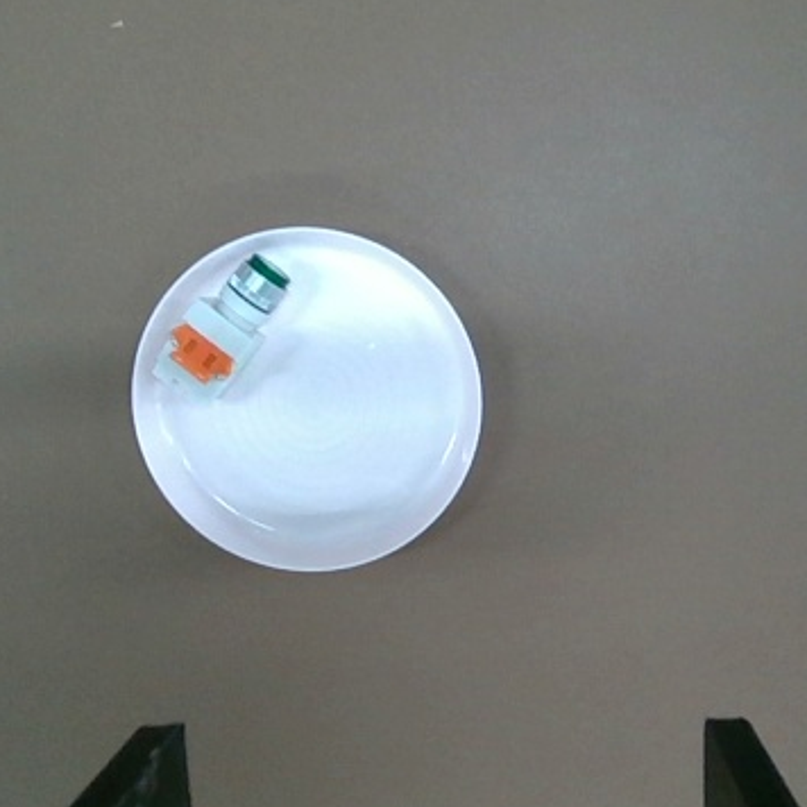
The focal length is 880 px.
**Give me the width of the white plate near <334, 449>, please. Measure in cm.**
Probably around 18.1 cm.

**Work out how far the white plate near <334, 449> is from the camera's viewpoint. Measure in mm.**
The camera is 480 mm from the white plate near <334, 449>.

